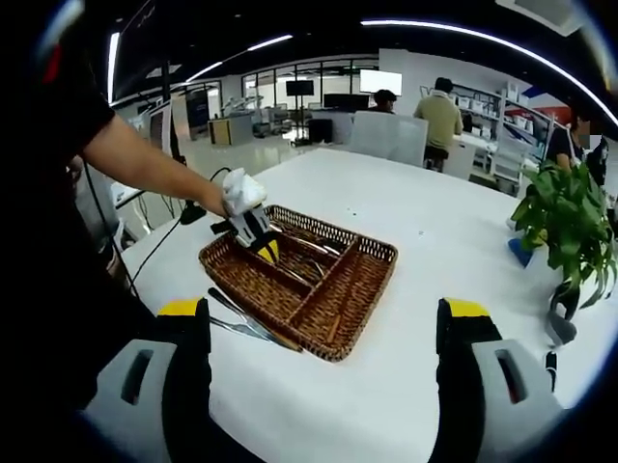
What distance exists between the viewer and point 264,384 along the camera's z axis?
21.6 cm

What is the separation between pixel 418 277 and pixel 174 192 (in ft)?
1.734

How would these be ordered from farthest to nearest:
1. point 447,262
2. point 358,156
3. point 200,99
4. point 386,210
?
point 200,99 > point 358,156 > point 386,210 > point 447,262

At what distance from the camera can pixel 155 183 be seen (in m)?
0.289

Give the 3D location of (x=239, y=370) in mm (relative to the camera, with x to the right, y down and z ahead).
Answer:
(-124, 242, 230)

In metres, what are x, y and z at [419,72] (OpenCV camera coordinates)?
(2.709, -3.864, 4.055)

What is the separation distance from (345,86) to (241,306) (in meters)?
6.482

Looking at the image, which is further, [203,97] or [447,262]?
[203,97]

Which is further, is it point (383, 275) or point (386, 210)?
point (386, 210)

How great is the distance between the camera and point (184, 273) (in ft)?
1.290

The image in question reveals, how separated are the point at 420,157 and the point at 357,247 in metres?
0.823

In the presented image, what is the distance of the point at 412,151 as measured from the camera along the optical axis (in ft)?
3.322

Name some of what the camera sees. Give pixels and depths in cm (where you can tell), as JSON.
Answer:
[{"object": "white counter", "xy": [454, 251], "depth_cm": 44.6}, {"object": "leafy green plant", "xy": [570, 227]}, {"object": "basket", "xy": [362, 289], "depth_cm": 36.8}]

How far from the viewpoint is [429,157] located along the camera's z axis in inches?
80.56

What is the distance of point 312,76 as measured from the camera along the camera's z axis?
5.397 meters

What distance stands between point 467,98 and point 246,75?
692.9cm

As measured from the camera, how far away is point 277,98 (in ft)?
19.449

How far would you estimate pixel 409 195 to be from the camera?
70.3cm
